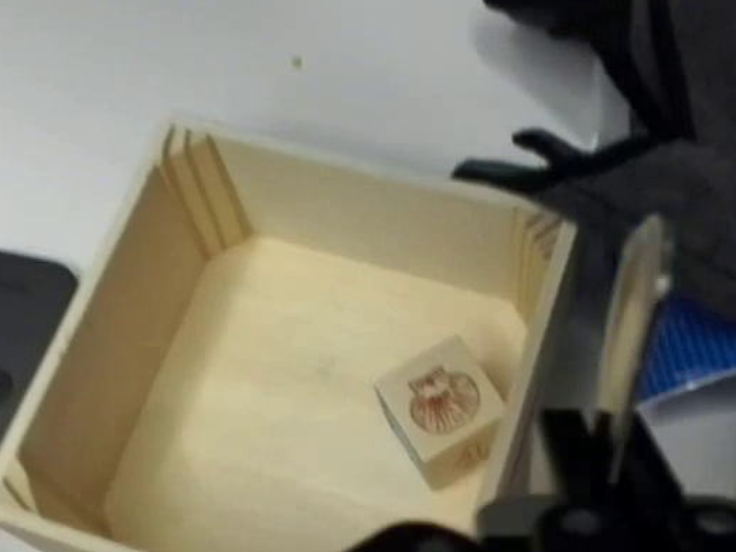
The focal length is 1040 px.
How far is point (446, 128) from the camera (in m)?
0.377
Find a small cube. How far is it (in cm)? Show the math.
Location: (439, 398)
Edges: (399, 439), (491, 384)
Span in the image = √((491 - 399)² + (439 - 384)²) = 107 px
True span ≈ 3.1 cm
Distance = focal length × true span / span in the image = 1040 × 3.1 / 107 = 30.1 cm
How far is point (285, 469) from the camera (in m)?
0.331
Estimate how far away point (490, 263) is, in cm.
32.5
